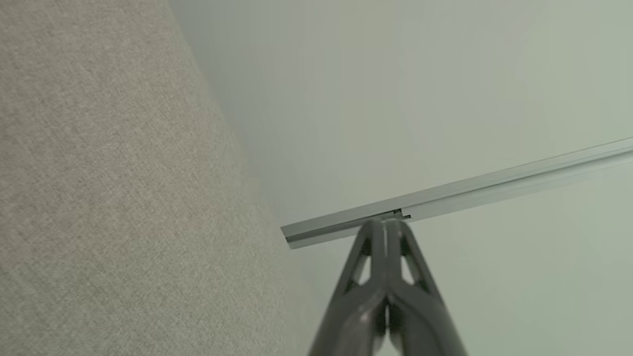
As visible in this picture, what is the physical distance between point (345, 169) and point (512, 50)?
355 mm

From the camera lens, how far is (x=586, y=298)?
82.2 centimetres

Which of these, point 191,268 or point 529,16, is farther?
point 529,16

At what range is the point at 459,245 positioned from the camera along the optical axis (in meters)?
0.806

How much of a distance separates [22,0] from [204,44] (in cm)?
46.7

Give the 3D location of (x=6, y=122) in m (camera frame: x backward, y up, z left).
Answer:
(-0.197, 0.024, 0.133)

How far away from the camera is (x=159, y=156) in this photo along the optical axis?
29.4 centimetres

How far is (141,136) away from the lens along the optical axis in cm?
28.2

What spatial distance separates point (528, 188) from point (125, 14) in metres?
0.698

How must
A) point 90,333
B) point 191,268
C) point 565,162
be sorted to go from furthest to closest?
point 565,162
point 191,268
point 90,333

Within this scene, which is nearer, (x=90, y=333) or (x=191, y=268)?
(x=90, y=333)

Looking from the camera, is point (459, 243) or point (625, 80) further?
point (459, 243)

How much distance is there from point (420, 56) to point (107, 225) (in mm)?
546

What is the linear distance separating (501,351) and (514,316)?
0.391ft

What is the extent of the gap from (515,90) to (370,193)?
1.051 feet

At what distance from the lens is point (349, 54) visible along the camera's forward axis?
2.161 feet

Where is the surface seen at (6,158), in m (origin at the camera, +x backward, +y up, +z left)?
(-0.193, 0.008, 0.130)

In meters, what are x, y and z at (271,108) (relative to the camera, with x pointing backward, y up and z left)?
(-0.715, 0.118, 0.074)

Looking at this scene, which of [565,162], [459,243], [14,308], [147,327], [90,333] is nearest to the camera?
[14,308]

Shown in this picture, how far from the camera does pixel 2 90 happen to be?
0.202m

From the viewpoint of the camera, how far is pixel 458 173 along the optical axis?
2.395 ft

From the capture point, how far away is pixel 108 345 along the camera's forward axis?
0.680ft

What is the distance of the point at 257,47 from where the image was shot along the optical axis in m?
0.672
